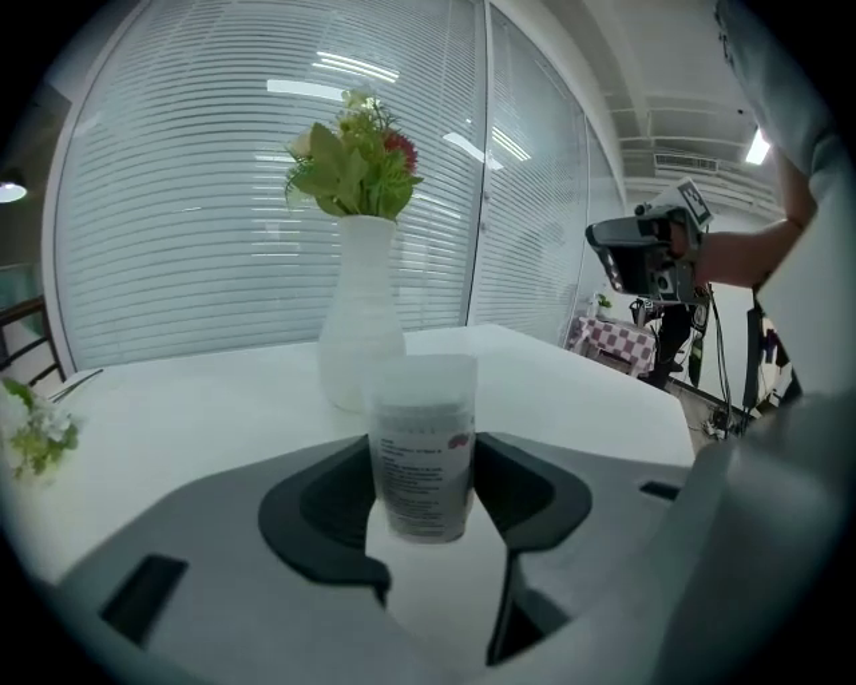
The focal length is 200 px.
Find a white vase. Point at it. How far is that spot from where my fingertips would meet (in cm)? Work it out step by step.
Where the fingertips would meet: pixel (440, 434), depth ≈ 11.0 cm
White vase: pixel (361, 333), depth ≈ 18.0 cm
Forward = object depth - fingertip depth = 18.0 - 11.0 = 7.0 cm
Right of the fingertips ≈ -6.8 cm
Down from the fingertips ≈ -6.1 cm
Distance = √(forward² + right² + down²) = √(7.0² + (-6.8)² + (-6.1)²) = 11.5 cm
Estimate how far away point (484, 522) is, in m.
0.129
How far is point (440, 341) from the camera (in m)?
0.487
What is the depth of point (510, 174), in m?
0.575
